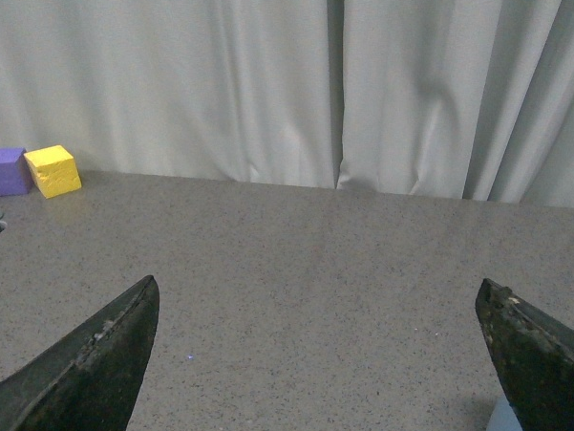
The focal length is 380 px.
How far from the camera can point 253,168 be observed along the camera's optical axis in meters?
0.680

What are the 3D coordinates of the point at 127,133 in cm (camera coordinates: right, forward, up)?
(-27.6, 65.5, 14.2)

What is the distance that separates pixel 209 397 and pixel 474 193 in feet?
1.878

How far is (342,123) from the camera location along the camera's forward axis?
2.050 feet

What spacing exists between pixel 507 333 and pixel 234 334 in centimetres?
36.1

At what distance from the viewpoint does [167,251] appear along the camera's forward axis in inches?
20.54

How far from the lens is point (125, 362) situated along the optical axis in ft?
0.258

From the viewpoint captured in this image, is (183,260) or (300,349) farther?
(183,260)

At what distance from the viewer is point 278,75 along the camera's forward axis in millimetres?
587

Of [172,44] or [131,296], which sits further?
[172,44]

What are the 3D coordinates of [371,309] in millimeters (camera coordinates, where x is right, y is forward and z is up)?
(100, 452, -111)

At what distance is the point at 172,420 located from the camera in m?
0.336

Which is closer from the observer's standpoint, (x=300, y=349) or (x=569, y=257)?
(x=300, y=349)

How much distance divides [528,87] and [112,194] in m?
0.689

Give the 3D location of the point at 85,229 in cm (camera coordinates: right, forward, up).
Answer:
(-29.7, 55.3, -2.1)

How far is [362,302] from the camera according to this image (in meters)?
0.461

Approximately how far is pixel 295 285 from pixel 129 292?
403 millimetres

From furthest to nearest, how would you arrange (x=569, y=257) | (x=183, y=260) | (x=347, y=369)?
(x=569, y=257)
(x=183, y=260)
(x=347, y=369)

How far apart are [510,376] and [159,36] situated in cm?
61.6

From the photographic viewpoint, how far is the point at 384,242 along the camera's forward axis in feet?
1.876

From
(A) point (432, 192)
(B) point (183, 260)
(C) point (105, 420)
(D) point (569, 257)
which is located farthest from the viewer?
(A) point (432, 192)

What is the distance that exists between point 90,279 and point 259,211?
0.269 metres

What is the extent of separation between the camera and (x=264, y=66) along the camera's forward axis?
0.579m
